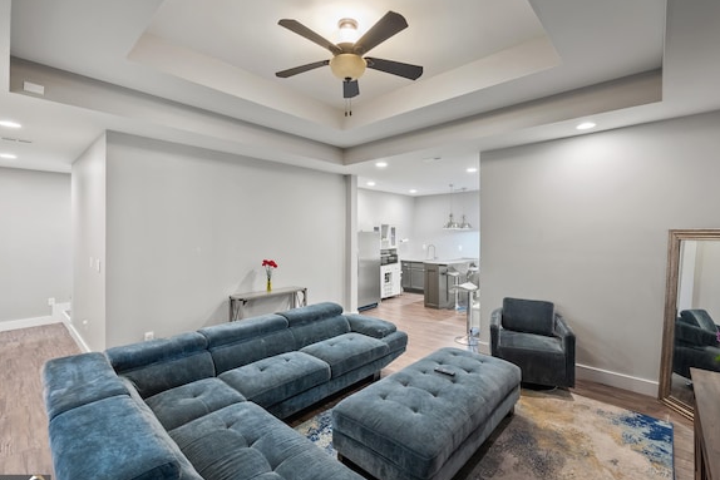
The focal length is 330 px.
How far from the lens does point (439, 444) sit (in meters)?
1.80

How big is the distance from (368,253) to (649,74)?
5.09 meters

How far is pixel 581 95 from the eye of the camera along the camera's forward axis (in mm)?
2847

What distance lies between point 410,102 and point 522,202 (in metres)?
1.79

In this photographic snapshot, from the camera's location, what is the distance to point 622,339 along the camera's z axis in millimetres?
3259

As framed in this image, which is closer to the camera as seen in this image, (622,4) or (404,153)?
(622,4)

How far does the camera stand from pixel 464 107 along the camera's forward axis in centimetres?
324

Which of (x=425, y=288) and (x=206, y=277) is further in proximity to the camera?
(x=425, y=288)

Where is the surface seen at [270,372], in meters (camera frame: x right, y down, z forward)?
(-0.69, 1.03, 2.64)

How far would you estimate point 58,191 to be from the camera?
19.2 feet

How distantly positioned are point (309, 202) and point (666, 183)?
435 cm

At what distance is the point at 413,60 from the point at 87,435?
3.16 metres

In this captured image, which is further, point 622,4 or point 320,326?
point 320,326

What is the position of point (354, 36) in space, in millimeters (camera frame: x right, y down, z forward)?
(-37, -1478, 2392)

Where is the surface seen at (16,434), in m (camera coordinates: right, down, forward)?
(-2.60, 1.47, 2.67)

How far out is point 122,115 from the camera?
2.96 m

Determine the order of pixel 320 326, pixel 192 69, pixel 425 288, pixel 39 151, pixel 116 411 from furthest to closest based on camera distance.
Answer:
pixel 425 288
pixel 39 151
pixel 320 326
pixel 192 69
pixel 116 411

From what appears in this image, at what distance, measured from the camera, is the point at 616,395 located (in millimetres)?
3139

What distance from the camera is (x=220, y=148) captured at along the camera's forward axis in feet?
13.3

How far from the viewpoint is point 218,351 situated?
2.80m

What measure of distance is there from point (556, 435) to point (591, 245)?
194 cm

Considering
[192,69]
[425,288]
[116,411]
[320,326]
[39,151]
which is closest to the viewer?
[116,411]

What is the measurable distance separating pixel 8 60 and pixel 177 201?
1861 mm
